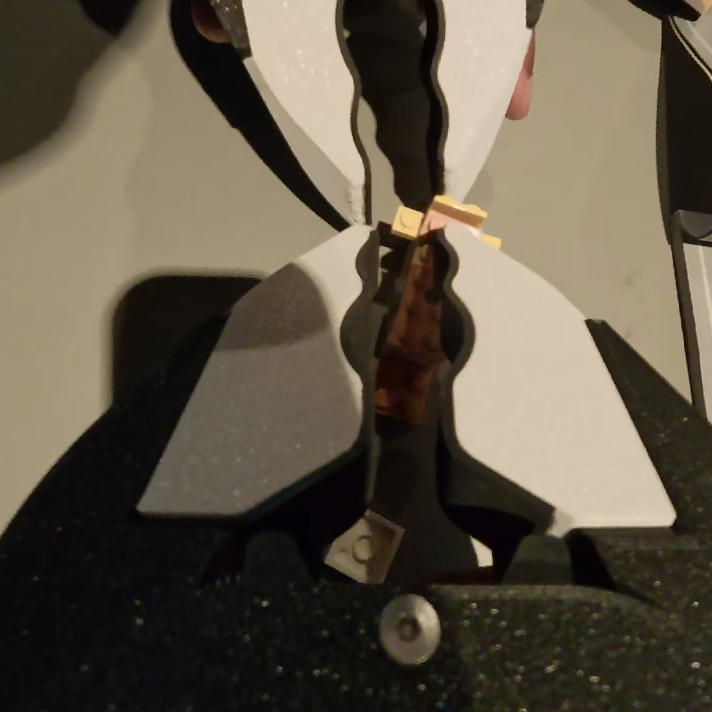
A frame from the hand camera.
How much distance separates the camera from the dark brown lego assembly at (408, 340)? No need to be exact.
Approximately 14 centimeters
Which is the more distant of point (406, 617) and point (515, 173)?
Point (515, 173)
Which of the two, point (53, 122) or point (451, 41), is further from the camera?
Point (53, 122)
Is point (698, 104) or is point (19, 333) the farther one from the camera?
Point (698, 104)
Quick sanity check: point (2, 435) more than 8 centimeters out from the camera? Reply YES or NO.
YES
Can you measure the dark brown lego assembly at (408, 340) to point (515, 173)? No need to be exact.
Approximately 8 centimeters
